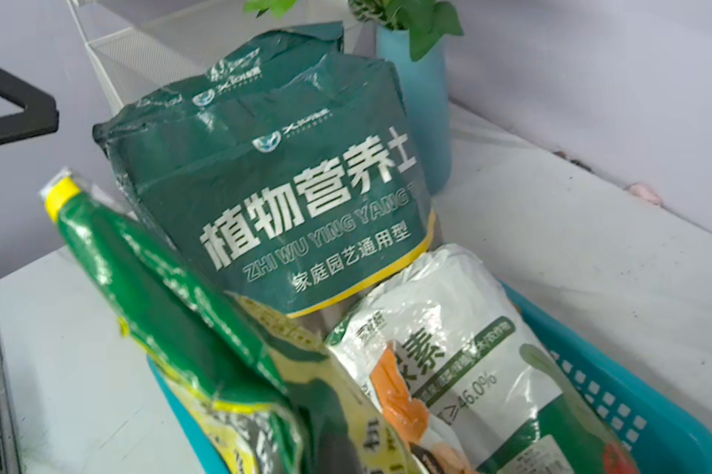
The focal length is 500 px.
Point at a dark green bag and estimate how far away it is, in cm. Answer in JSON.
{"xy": [263, 156], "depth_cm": 32.7}
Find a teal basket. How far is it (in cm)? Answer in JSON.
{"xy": [681, 458], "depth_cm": 31.7}
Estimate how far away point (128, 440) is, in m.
0.475
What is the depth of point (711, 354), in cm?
45.6
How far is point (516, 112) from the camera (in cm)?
72.2
